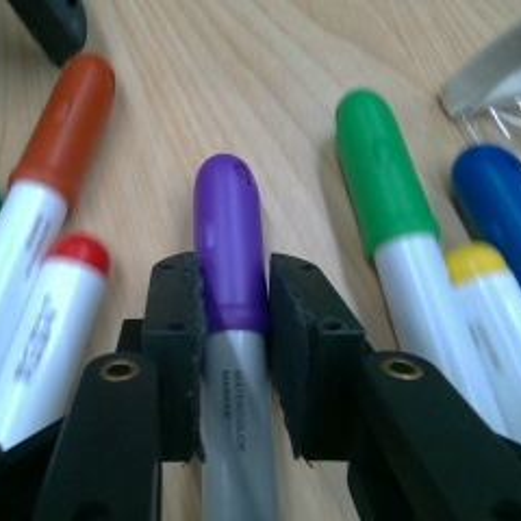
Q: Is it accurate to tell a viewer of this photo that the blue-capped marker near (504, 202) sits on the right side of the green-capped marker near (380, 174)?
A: yes
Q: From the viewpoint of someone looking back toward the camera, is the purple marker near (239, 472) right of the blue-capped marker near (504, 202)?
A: yes
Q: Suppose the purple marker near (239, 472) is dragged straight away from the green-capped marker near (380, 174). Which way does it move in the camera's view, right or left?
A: left
